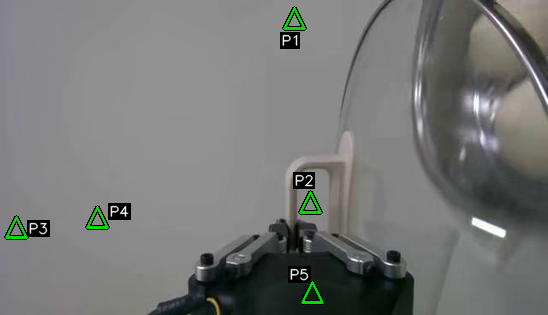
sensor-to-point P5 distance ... 5.4 in
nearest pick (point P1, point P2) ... point P1
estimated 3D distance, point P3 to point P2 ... 24.3 in
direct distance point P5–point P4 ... 23.2 in
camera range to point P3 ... 23.1 in
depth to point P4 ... 22.7 in
